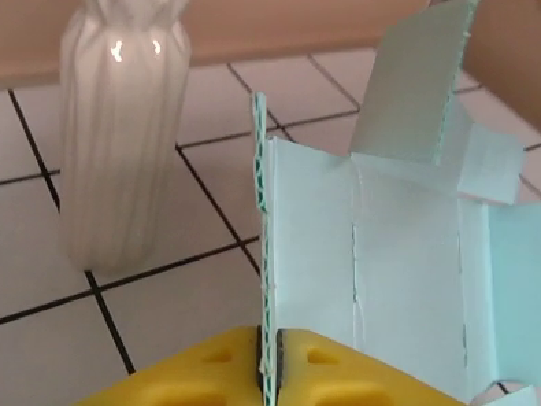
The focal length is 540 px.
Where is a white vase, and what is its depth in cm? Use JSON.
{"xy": [123, 66], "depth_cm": 22.9}
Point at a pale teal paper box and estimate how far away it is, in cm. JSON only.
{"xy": [404, 253], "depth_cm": 16.0}
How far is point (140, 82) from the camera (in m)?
0.23
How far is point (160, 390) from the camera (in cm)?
7.0
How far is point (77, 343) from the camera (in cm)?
28.7
